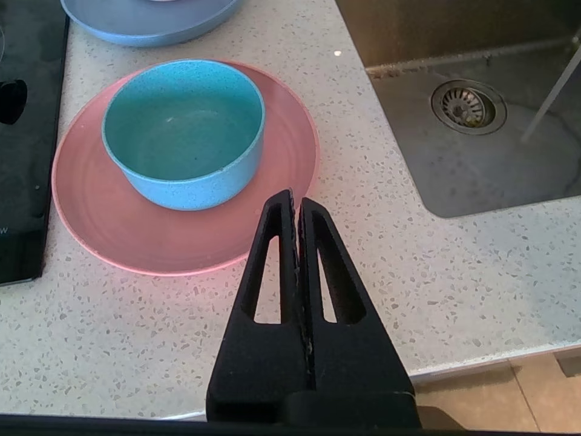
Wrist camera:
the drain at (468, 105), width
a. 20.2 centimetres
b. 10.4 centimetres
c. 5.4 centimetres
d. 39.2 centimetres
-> b.
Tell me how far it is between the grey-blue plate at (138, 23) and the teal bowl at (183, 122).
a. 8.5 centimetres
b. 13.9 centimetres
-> b.
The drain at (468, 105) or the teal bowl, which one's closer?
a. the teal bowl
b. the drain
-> a.
